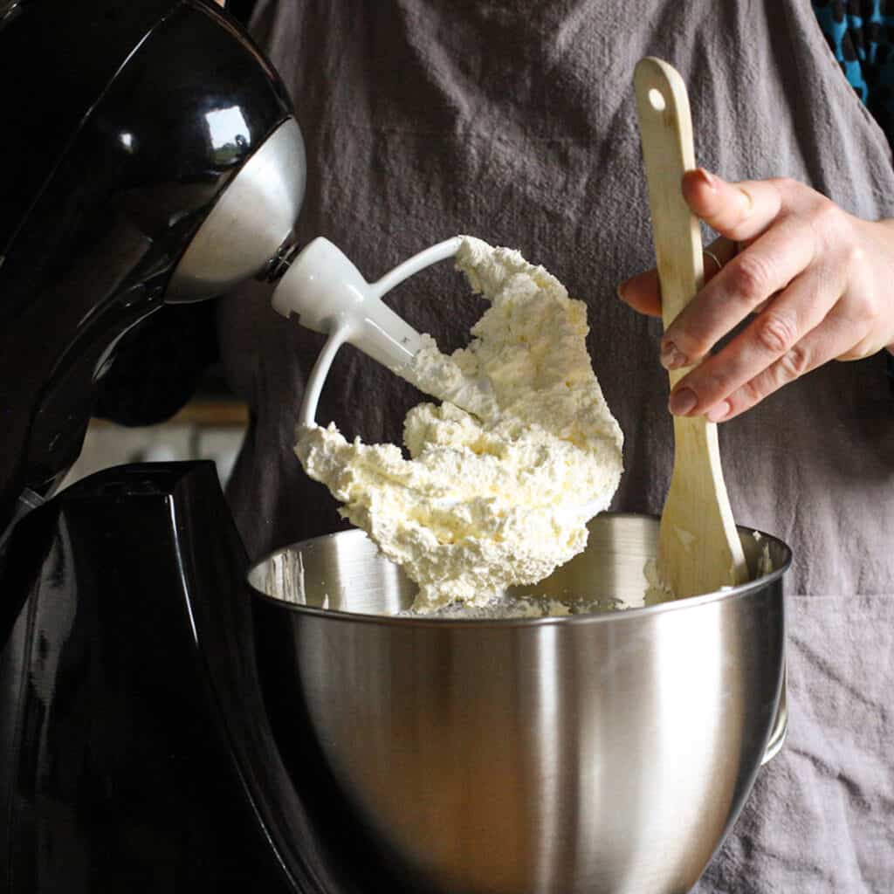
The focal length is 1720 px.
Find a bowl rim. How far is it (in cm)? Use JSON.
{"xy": [525, 624], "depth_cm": 65.9}
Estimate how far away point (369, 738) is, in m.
0.697
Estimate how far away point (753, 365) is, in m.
0.742
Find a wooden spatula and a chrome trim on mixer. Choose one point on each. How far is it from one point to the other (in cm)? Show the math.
Wooden spatula: at (683, 276), depth ≈ 74.3 cm
Chrome trim on mixer: at (246, 222), depth ≈ 72.3 cm
Gap across the image ≈ 18.8 cm
Depth gap = 74.3 − 72.3 = 2.0 cm
Total distance = √(gap across the image² + depth gap²) = √(18.8² + 2.0²) = 18.9 cm
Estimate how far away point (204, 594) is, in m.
0.771
